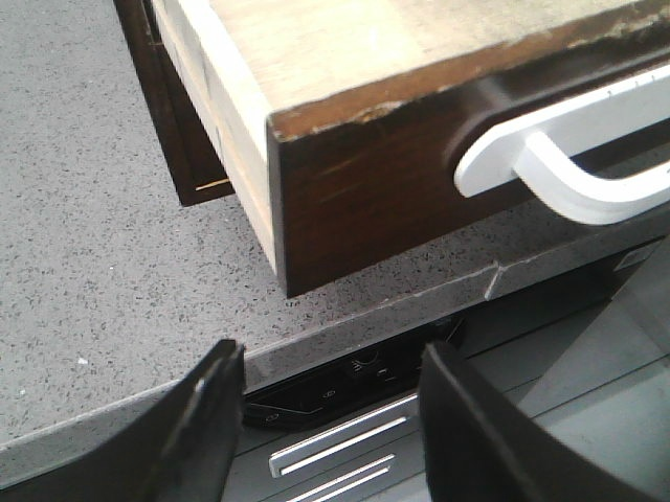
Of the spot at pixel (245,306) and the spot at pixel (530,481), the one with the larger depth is the spot at pixel (245,306).
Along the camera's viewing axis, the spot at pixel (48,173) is 353 mm out.
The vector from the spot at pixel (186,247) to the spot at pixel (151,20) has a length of 134 mm.
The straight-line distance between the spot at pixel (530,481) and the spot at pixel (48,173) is 368 mm.
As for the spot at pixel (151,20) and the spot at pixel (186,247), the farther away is the spot at pixel (186,247).
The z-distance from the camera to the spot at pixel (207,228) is 329 mm.
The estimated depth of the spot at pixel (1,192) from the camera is 342 mm.
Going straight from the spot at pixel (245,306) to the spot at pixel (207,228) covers 63 mm.
